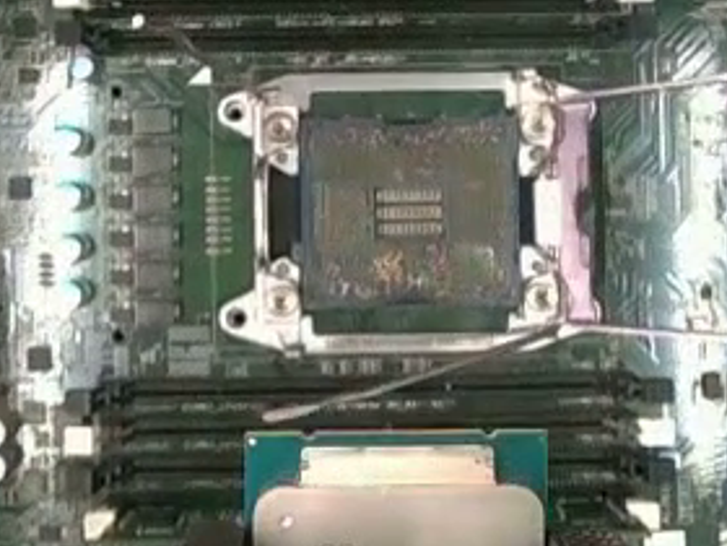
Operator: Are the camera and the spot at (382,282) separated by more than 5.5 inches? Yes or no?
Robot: Yes.
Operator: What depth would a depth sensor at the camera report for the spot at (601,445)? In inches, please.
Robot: 11.2 inches or so.
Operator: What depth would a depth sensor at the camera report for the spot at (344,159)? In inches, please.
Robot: Roughly 11.0 inches.
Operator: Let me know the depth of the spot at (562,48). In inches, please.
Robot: Looks like 11.0 inches.
